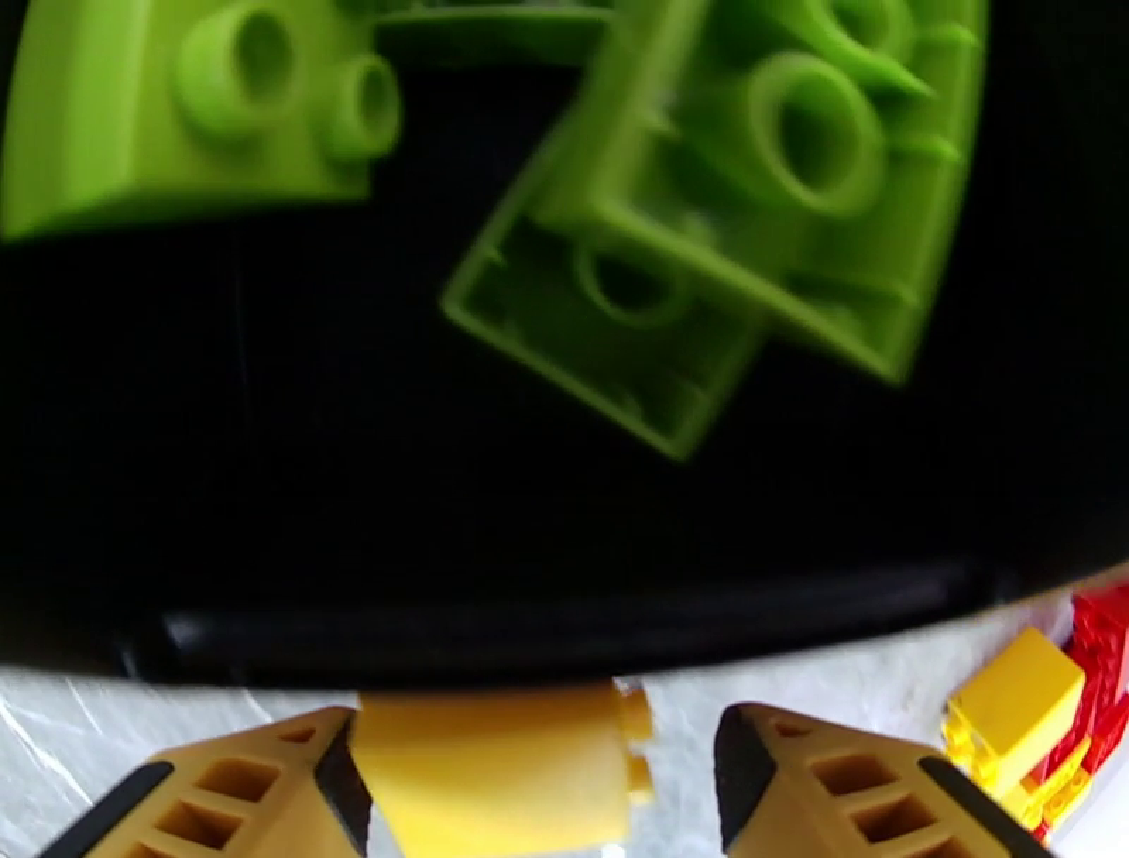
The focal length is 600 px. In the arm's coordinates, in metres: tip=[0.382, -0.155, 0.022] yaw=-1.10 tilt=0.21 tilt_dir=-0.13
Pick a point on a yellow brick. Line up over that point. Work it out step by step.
Yellow brick: at (480, 769)
Where the gripper would land: (562, 733)
Gap right in the picture ~ -0.014 m
Gap up in the picture ~ 0.008 m (as if seen from straight overhead; perspective puts the point's pixel below the landing spot)
Picture right, in the arm's axes = (cos(yaw), sin(yaw)) = (cos(-1.10), sin(-1.10)) = (0.454, -0.891)
Picture up, in the arm's axes = (-sin(yaw), cos(yaw)) = (0.891, 0.454)
Move = gap right * picture right + gap up * picture up = -0.014 * (0.454, -0.891) + 0.008 * (0.891, 0.454) = (0.001, 0.016) m
Target = tip + move = (0.382, -0.155) + (0.001, 0.016) = (0.383, -0.139) m
Distance to move = sqrt(0.001**2 + 0.016**2) = 0.016 m
Lined up already (within 0.02 m)? 0.016 < 0.02, so yes
